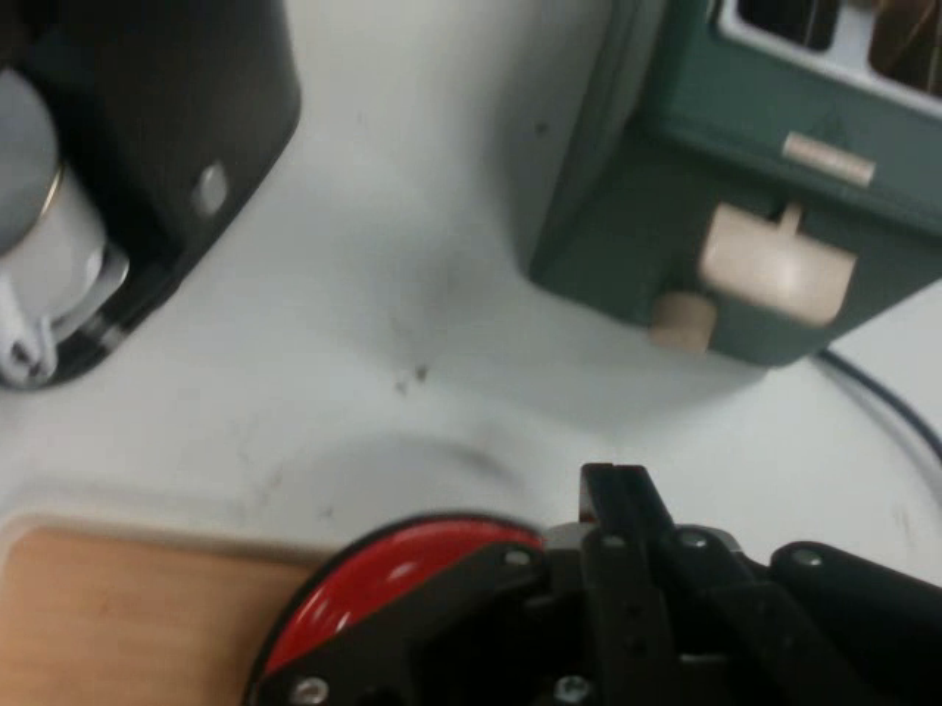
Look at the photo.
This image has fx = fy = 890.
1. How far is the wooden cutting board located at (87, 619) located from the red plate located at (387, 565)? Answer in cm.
About 12.9 centimeters
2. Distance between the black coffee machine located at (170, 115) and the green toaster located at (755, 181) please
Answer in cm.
About 20.4 centimeters
